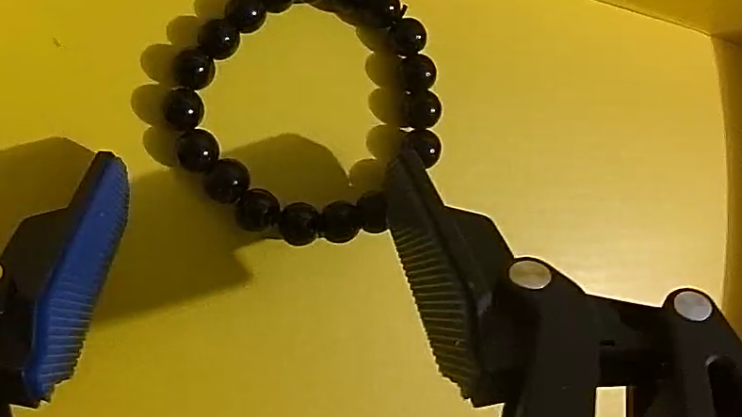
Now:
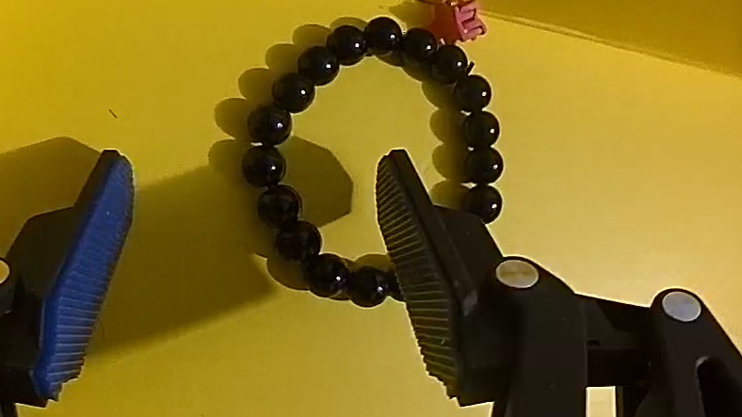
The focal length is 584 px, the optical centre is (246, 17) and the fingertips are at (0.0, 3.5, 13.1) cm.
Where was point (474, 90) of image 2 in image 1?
[409, 33]
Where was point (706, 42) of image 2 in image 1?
out of view
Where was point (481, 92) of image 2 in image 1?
[416, 35]
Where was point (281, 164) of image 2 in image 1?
[199, 108]
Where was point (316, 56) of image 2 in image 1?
[243, 2]
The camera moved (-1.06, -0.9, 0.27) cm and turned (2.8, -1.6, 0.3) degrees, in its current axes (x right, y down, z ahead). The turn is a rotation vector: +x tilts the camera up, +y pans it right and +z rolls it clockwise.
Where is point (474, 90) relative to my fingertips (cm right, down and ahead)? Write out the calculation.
In image 1: (409, 33)
Lens distortion: too large to triangulate
Estimated depth ~ 13.8 cm
Right of the camera ~ 5.7 cm
Down from the camera ~ 1.8 cm
Offset = (right, down, depth) - fingertips = (5.7, 1.8, 13.8) - (0.0, 3.5, 13.1) = (5.7, -1.7, 0.7) cm
Between the fingers? no
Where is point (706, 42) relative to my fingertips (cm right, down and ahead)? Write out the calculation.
In image 1: out of view, so can't triangulate
Estimated depth ~ 14.7 cm
Right of the camera ~ 15.0 cm
Down from the camera ~ 0.8 cm
Offset = (right, down, depth) - fingertips = (15.0, 0.8, 14.7) - (0.0, 3.5, 13.1) = (15.0, -2.7, 1.6) cm
Between the fingers? no
